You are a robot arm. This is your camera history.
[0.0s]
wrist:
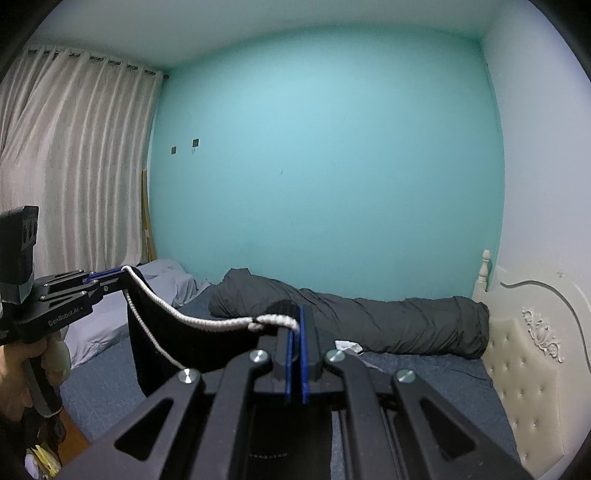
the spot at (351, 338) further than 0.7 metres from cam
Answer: Yes
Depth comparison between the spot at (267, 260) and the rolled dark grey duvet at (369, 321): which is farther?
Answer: The spot at (267, 260)
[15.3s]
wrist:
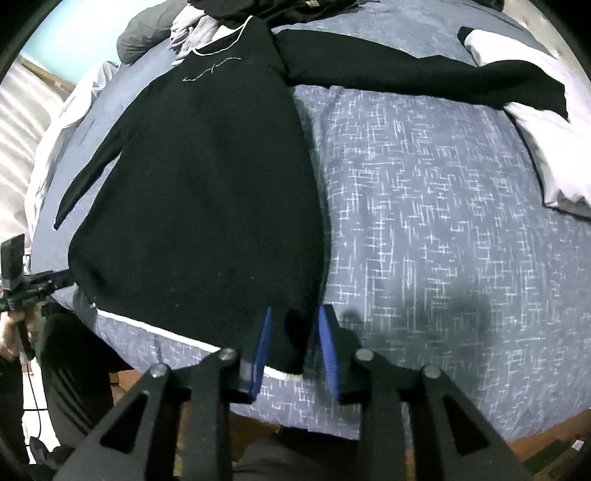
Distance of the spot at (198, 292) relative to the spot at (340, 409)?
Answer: Approx. 0.15 metres
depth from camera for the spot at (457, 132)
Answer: Approx. 0.16 metres
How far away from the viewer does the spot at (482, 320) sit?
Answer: Approx. 0.12 metres
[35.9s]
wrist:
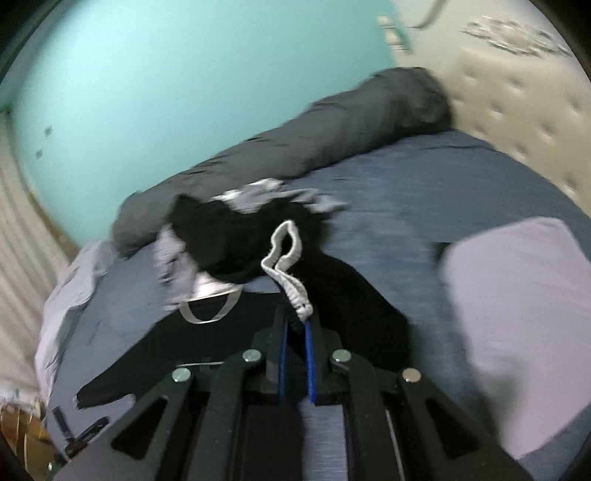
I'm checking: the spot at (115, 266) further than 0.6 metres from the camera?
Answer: Yes
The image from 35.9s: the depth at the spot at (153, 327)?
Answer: Approx. 0.51 metres
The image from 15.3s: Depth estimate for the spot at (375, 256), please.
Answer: Approx. 0.16 metres
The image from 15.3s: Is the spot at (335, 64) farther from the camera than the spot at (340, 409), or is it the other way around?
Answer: The spot at (335, 64)
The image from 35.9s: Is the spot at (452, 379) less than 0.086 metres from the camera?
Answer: No
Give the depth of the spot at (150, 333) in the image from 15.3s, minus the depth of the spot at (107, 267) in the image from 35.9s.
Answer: -0.88 metres
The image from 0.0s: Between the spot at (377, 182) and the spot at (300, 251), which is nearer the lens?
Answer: The spot at (377, 182)
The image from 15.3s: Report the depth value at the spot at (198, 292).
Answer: Approx. 0.18 metres
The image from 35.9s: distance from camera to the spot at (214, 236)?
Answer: Approx. 0.54 metres
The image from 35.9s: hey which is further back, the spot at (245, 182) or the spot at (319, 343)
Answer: The spot at (245, 182)
